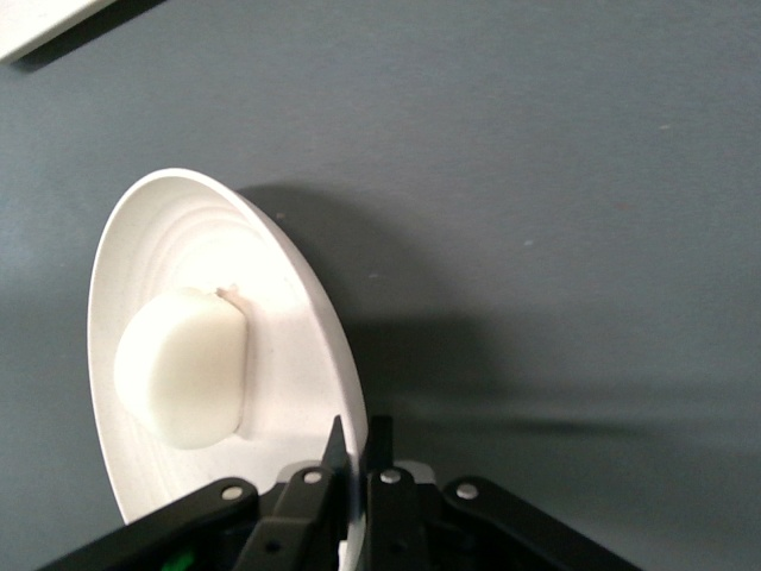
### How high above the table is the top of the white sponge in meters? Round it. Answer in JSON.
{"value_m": 0.07}

